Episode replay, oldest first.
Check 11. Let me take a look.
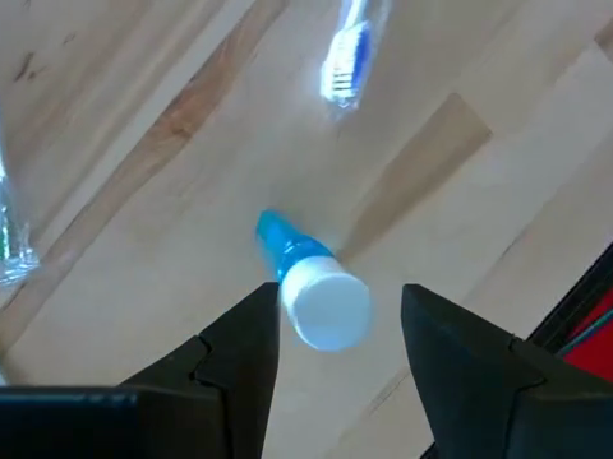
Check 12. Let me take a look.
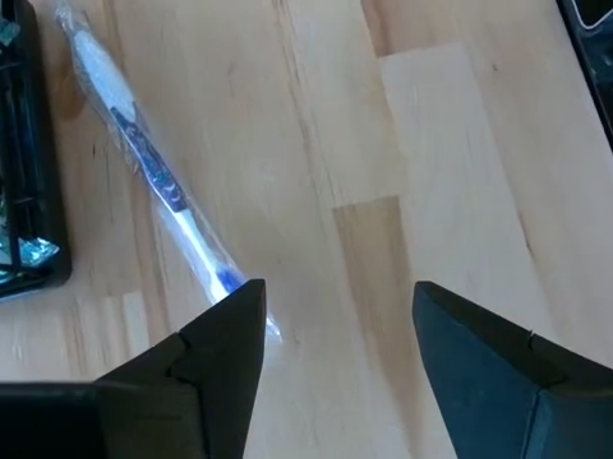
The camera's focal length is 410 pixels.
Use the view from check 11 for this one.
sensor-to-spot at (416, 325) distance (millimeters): 90
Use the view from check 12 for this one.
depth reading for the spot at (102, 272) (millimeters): 196
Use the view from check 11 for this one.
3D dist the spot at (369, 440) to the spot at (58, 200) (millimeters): 220
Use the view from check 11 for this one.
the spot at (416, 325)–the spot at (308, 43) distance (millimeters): 160
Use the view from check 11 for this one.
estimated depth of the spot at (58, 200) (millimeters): 189
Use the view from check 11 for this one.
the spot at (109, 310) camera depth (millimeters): 203
